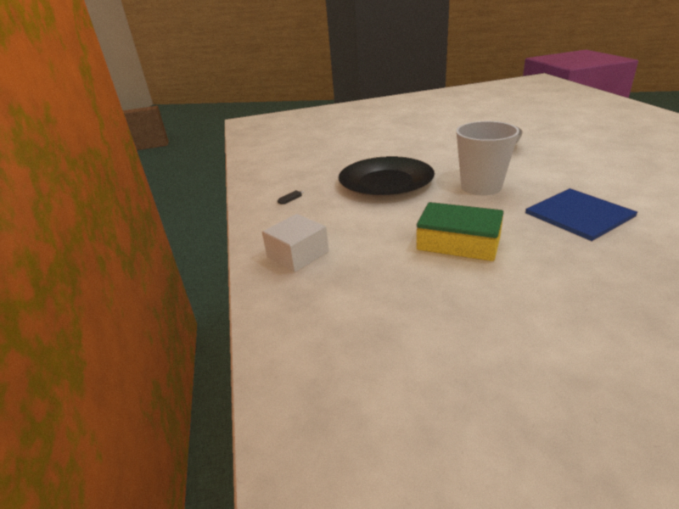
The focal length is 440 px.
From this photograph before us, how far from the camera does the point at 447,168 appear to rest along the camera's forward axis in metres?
0.714

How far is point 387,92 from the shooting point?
5.744 ft

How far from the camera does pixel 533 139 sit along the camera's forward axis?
78.9cm

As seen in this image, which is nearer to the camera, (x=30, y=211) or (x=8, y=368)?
(x=8, y=368)

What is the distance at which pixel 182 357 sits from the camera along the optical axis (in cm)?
112.4

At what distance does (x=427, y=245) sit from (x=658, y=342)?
233 millimetres

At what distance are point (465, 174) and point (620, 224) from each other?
200 mm

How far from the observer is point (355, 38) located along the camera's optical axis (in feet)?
5.400

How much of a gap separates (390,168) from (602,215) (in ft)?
1.028

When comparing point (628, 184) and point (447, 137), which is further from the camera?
point (447, 137)

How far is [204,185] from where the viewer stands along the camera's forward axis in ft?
7.549

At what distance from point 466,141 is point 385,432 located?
409 millimetres

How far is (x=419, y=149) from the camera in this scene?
79.4 centimetres

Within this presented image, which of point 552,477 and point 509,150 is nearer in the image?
point 552,477

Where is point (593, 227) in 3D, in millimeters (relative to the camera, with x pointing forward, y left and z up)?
(518, -299, 31)

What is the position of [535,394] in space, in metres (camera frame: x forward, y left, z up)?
(0.340, -0.151, -0.109)

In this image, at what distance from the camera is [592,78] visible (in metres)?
1.655

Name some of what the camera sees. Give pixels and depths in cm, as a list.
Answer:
- plate [386, 176]: 69.9 cm
- tile [581, 214]: 54.6 cm
- sponge [459, 231]: 48.4 cm
- cup [485, 155]: 58.4 cm
